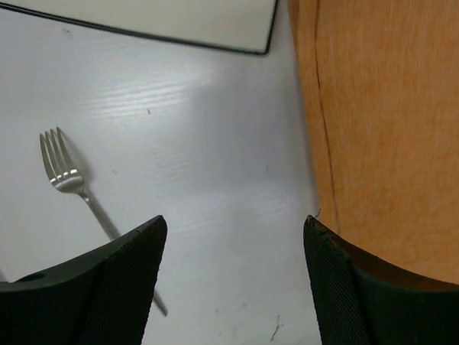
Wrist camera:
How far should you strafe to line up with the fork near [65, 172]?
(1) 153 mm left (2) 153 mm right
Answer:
1
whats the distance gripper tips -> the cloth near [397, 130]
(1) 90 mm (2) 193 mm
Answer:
2
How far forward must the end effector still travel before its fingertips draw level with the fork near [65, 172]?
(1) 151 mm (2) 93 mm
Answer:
2
